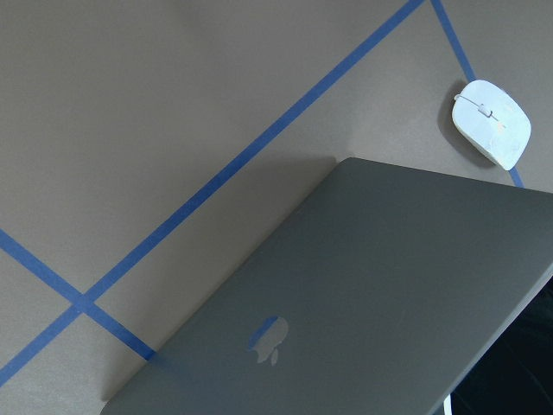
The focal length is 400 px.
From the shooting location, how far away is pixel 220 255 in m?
0.340

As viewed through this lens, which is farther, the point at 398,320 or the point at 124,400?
the point at 124,400

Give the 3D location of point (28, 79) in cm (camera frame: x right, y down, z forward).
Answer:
(-16.4, -8.5, 26.4)

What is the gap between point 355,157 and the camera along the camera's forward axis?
0.354 m

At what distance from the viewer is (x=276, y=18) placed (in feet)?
1.046

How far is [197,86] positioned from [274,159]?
8.5 centimetres

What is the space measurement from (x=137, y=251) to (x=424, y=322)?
0.718 ft

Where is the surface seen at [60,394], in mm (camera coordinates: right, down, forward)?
(-170, 146, 314)

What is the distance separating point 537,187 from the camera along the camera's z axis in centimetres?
47.0

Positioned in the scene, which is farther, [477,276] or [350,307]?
[350,307]

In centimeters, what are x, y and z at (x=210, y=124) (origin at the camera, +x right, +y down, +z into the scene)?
(-5.2, -6.6, 31.6)

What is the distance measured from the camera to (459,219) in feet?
0.724

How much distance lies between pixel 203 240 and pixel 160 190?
55 mm

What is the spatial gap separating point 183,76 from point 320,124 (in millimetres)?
122

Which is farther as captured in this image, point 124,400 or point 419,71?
point 419,71

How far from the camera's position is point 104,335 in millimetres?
317

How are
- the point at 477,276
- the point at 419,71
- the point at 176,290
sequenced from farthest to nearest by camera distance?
the point at 419,71, the point at 176,290, the point at 477,276

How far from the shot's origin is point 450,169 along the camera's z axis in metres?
0.415

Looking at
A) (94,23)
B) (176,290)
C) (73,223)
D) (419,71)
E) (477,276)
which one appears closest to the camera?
(477,276)

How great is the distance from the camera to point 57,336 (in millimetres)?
304

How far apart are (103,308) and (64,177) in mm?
105

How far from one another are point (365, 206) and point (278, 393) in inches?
5.60

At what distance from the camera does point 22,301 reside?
0.290m
